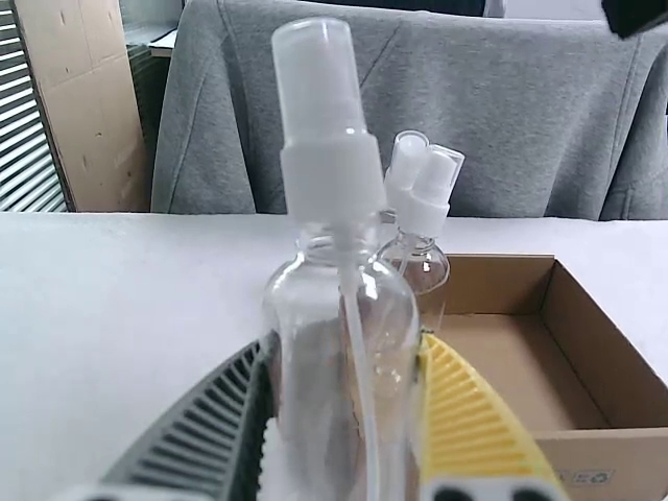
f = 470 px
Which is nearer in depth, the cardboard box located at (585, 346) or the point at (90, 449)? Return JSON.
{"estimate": "point at (90, 449)"}

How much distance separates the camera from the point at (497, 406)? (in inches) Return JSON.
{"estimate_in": 4.2}

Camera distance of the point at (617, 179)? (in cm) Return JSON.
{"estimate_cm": 57.2}

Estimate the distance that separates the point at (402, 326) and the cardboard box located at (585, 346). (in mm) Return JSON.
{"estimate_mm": 274}

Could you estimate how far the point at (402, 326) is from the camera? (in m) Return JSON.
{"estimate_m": 0.120}

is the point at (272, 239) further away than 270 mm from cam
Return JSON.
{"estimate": true}

